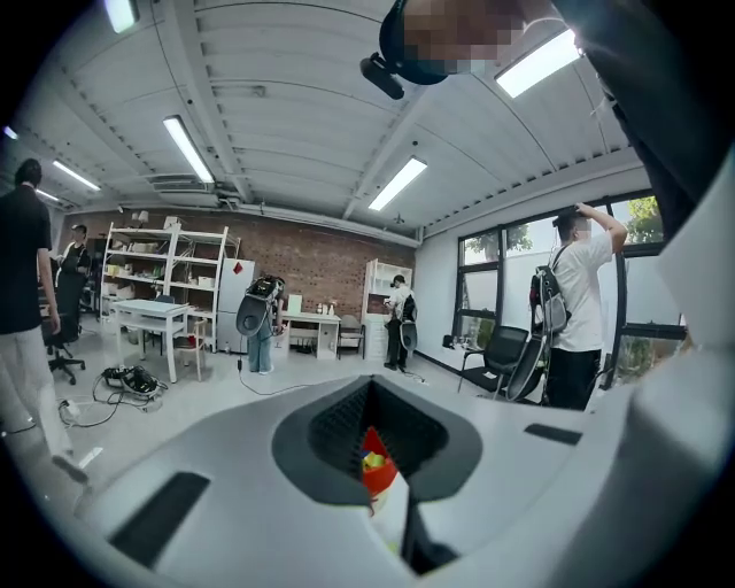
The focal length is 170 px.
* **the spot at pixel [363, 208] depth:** 3.1 m
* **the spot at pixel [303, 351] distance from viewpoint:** 2.9 m
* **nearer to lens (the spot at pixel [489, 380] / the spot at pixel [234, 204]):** the spot at pixel [489, 380]
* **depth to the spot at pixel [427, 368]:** 2.8 m
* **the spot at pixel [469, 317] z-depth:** 2.8 m
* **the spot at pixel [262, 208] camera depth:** 2.5 m
